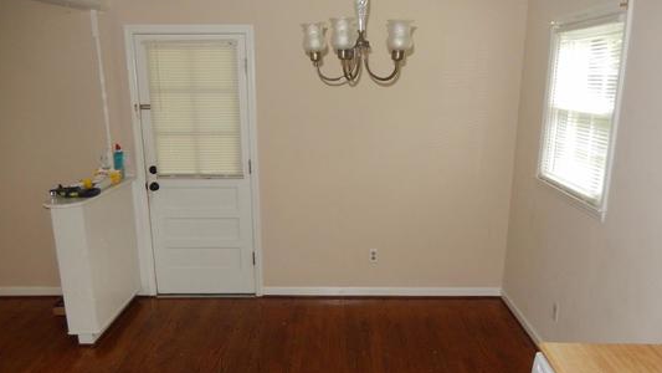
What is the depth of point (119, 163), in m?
4.250
